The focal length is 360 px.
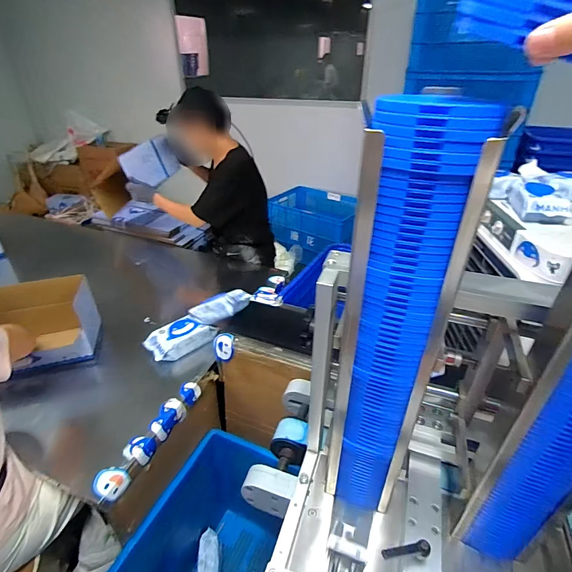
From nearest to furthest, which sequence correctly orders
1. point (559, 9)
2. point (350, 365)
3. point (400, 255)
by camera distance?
point (559, 9) → point (400, 255) → point (350, 365)

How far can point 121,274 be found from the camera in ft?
6.632

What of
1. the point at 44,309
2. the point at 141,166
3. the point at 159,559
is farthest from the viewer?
the point at 141,166

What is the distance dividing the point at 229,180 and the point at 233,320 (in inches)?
25.93

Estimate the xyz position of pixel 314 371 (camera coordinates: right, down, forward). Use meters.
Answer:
(0.043, 0.128, 0.529)

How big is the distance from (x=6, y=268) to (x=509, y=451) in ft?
6.774

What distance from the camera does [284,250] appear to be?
189.1cm

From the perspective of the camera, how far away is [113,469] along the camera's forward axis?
82.1 centimetres

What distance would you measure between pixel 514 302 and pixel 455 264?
0.197m

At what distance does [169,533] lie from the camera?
1.016m

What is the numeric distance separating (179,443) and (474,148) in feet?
3.434

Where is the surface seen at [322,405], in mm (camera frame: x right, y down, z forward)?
(57, 187, 559)

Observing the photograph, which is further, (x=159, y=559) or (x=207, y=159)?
(x=207, y=159)

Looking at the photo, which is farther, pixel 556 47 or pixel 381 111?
pixel 381 111

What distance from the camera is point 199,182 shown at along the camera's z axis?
1.846m

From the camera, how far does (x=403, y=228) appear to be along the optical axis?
32.3 cm

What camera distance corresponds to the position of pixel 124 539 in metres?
0.869

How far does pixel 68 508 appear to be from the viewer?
2.826 feet

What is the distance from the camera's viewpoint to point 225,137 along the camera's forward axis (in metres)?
1.654

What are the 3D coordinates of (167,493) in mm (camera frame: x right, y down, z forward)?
(-333, 582, 998)

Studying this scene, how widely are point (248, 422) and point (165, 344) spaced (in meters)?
0.384

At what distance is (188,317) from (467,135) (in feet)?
3.423

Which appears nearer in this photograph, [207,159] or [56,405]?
[56,405]
